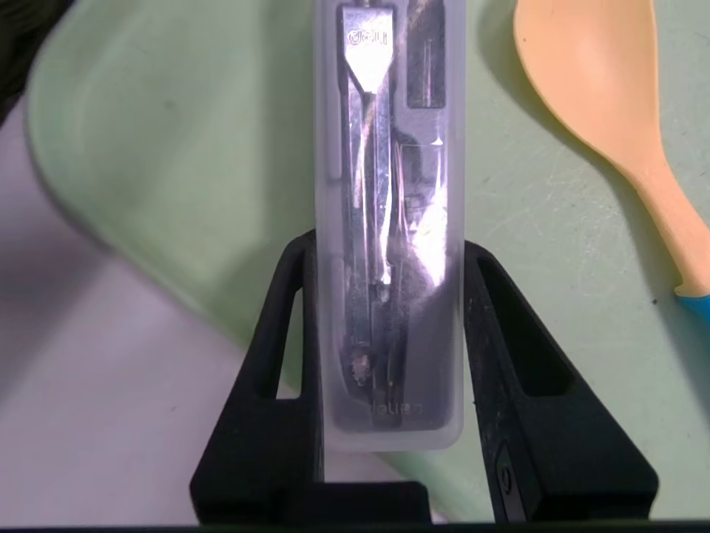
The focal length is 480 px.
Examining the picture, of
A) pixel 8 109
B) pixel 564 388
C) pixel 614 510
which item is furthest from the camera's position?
pixel 8 109

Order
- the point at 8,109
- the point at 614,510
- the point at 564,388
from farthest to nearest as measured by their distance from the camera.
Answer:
the point at 8,109
the point at 564,388
the point at 614,510

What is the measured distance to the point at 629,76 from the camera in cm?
13.7

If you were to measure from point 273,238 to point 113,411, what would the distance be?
72 mm

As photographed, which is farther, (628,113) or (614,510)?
(628,113)

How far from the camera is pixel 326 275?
14.8 cm

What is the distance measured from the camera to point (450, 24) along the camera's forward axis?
14.1cm

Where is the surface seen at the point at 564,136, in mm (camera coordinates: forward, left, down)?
(142, -63, -39)

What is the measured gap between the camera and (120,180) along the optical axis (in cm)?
14.0

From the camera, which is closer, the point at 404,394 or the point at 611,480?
the point at 611,480

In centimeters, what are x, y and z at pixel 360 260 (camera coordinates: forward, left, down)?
(14.6, -0.2, -0.2)

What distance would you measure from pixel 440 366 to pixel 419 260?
0.034 meters

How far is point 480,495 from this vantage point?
0.147 metres

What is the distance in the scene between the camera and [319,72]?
0.475 ft

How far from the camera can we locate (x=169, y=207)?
0.140 metres

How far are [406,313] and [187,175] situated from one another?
77 mm

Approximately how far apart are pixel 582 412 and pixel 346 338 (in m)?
0.074

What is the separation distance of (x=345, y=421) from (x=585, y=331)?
7.9 centimetres

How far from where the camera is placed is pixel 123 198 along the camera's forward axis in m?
0.140

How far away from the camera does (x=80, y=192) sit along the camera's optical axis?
0.139m

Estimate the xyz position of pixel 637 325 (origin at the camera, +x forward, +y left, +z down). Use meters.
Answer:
(0.146, -0.087, 0.018)

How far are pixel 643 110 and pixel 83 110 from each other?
163 millimetres

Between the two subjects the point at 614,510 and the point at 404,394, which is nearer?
the point at 614,510
